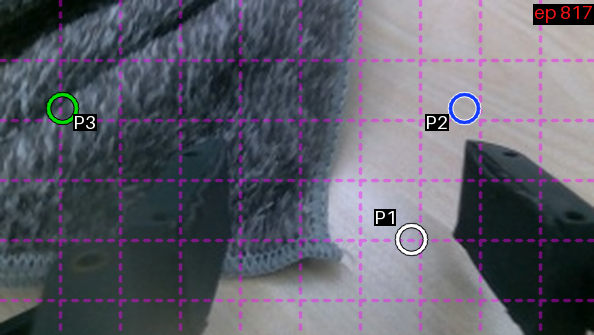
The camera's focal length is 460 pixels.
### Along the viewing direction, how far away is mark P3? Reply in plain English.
It's roughly 10.4 centimetres from the lens.

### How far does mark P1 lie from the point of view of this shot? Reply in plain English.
Its depth is about 12.1 centimetres.

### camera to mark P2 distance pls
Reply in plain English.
Approximately 14.0 centimetres.

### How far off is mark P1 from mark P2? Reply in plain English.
I get 4.6 centimetres.

